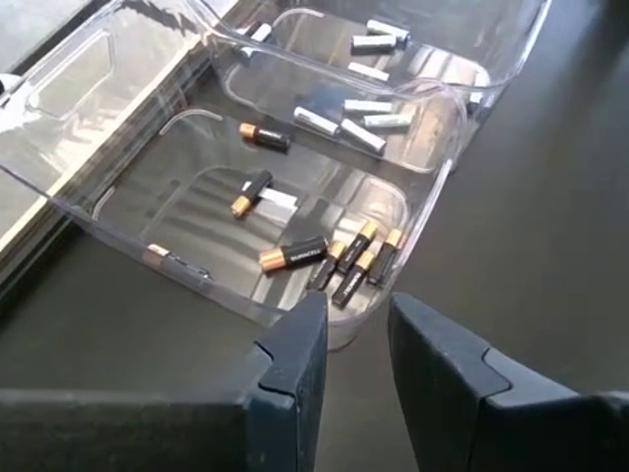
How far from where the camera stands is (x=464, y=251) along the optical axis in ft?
1.053

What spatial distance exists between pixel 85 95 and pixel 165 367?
200 millimetres

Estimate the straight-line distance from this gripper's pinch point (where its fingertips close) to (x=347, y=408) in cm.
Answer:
18.9

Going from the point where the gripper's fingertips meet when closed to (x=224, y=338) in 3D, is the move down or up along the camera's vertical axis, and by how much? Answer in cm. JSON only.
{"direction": "down", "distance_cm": 5.2}

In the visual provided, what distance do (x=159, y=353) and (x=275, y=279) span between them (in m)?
0.095

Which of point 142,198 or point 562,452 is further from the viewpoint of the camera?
point 142,198

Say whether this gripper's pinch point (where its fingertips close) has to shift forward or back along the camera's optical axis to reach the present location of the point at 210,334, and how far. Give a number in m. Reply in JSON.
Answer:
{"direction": "forward", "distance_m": 0.188}

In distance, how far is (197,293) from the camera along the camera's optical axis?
31.2 centimetres

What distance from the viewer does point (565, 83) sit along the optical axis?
39.5cm

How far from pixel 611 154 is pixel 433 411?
38.1cm

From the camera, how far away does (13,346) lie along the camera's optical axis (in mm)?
297

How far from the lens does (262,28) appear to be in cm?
42.5

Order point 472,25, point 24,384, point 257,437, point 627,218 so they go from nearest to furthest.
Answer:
point 257,437 → point 24,384 → point 627,218 → point 472,25

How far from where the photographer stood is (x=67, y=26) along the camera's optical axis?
1694mm

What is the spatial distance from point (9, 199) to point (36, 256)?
1.259m

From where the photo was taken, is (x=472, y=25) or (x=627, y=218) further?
(x=472, y=25)

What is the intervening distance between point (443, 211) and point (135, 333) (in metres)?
0.248

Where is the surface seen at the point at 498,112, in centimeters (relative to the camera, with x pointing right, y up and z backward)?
(16.7, 11.2, -38.1)

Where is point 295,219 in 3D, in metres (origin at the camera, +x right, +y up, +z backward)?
(-0.015, 0.013, -0.334)

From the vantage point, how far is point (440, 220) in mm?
333

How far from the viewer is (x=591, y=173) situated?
0.349 metres

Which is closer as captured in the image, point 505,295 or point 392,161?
point 505,295

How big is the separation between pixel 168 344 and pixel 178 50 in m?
0.248

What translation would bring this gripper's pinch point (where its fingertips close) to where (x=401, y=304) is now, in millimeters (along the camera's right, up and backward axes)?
(9, 4, 12)

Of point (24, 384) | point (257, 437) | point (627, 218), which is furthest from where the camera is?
point (627, 218)

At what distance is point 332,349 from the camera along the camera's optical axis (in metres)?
0.290

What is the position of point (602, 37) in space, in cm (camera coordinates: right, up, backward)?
(29.1, 20.1, -42.3)
